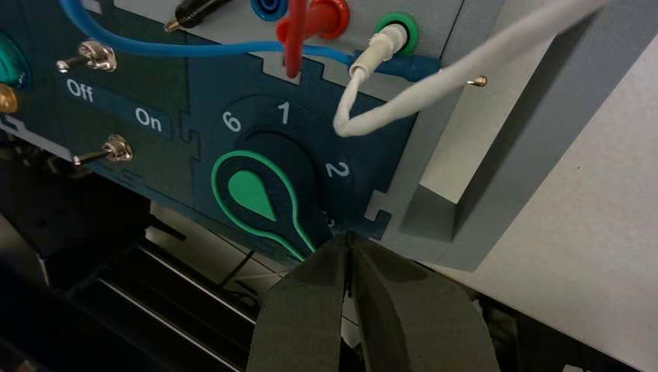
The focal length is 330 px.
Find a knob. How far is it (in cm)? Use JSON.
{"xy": [257, 198], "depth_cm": 13.4}
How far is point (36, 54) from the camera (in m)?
0.175
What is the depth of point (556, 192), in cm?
19.5
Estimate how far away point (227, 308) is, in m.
0.371
